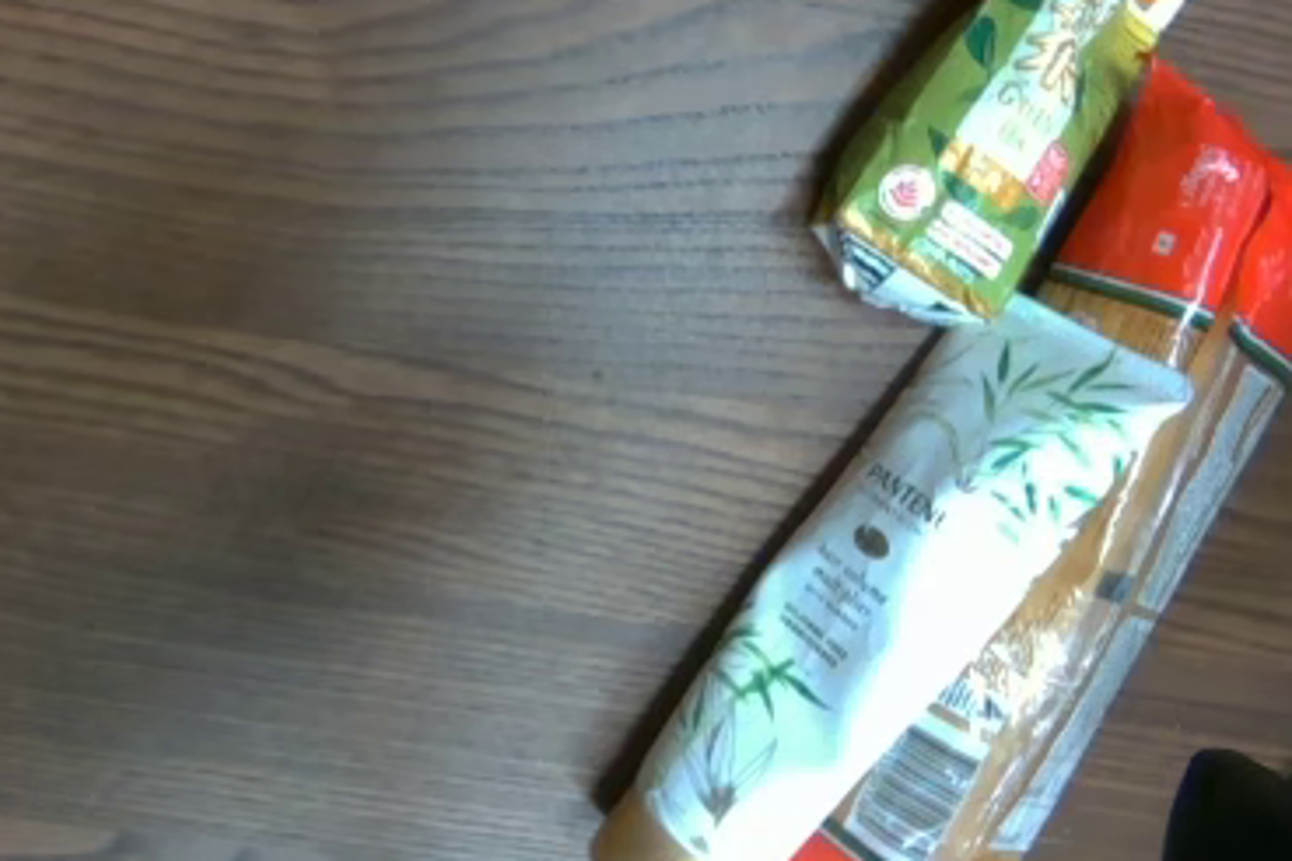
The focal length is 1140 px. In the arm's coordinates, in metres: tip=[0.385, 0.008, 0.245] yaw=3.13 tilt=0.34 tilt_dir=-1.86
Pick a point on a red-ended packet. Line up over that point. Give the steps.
Red-ended packet: at (1216, 239)
Spot straight below the gripper: (463, 416)
Offset right in the image ≈ 0.203 m
Offset up in the image ≈ 0.053 m
Image right, in the arm's axes = (cos(yaw), sin(yaw)) = (cos(3.13), sin(3.13)) = (-1.000, 0.012)
Image up, in the arm's axes = (-sin(yaw), cos(yaw)) = (-0.012, -1.000)
Move = offset right × image right + offset up × image up = 0.203 × (-1.000, 0.012) + 0.053 × (-0.012, -1.000) = (-0.204, -0.051) m
Goal = tip + move = (0.385, 0.008) + (-0.204, -0.051) = (0.181, -0.043) m
Distance to move = √((-0.204)² + (-0.051)²) = 0.210 m
Lined up before moving (within 0.02 m)? 0.210 ≥ 0.02, so no
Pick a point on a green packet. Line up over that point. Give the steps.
Green packet: at (968, 159)
Spot straight below the gripper: (463, 416)
Offset right in the image ≈ 0.132 m
Offset up in the image ≈ 0.075 m
Image right, in the arm's axes = (cos(yaw), sin(yaw)) = (cos(3.13), sin(3.13)) = (-1.000, 0.012)
Image up, in the arm's axes = (-sin(yaw), cos(yaw)) = (-0.012, -1.000)
Move = offset right × image right + offset up × image up = 0.132 × (-1.000, 0.012) + 0.075 × (-0.012, -1.000) = (-0.133, -0.073) m
Goal = tip + move = (0.385, 0.008) + (-0.133, -0.073) = (0.252, -0.065) m
Distance to move = √((-0.133)² + (-0.073)²) = 0.152 m
Lined up before moving (within 0.02 m)? 0.152 ≥ 0.02, so no
